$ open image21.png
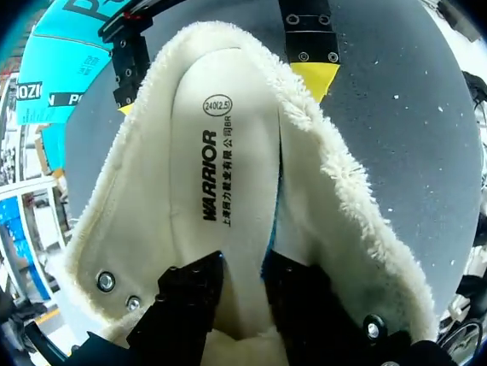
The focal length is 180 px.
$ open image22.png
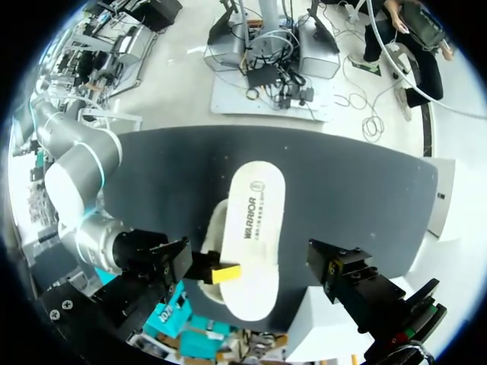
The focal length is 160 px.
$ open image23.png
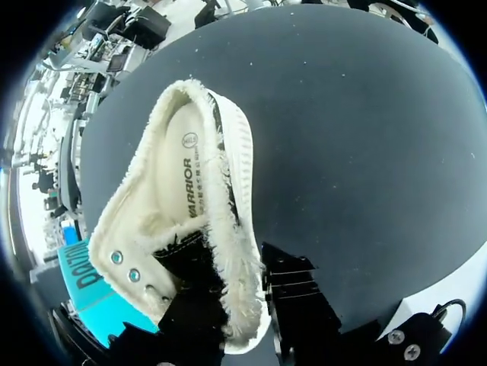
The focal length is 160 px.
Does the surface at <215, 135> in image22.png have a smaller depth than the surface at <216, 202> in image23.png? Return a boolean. False
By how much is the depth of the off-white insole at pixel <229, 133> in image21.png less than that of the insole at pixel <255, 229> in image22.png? 100 millimetres.
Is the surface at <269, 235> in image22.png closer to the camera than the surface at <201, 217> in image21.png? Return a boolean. False
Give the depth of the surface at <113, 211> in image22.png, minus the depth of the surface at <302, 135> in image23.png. 351 millimetres.
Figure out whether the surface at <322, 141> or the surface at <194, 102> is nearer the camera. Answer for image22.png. The surface at <322, 141>.
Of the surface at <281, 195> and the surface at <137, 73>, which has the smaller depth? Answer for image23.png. The surface at <281, 195>.
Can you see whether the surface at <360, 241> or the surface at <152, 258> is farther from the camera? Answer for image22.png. The surface at <360, 241>.
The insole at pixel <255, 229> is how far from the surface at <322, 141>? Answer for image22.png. Approximately 223 millimetres.
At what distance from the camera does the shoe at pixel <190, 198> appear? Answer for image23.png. Approximately 99 millimetres.
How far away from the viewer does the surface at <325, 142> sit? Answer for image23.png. Approximately 108 millimetres.
